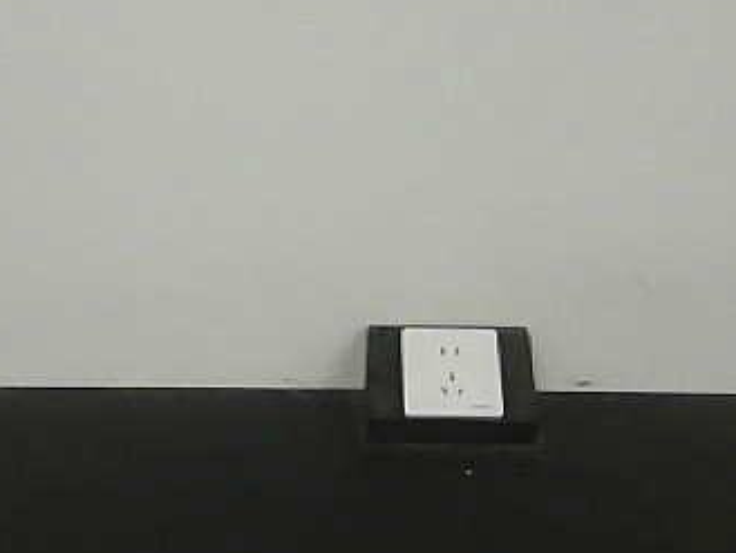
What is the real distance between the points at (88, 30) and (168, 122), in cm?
9.7
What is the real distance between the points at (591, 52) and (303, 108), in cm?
24.0
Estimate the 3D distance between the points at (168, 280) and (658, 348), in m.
0.451
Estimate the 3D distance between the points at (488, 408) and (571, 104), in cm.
26.4
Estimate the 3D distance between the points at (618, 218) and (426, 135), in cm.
18.5
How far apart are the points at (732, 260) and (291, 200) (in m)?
0.394
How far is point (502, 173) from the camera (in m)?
0.938
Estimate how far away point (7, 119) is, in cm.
92.5
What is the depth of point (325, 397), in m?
1.023
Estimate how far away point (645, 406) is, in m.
1.008
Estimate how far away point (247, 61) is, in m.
0.902
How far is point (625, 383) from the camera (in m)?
1.017
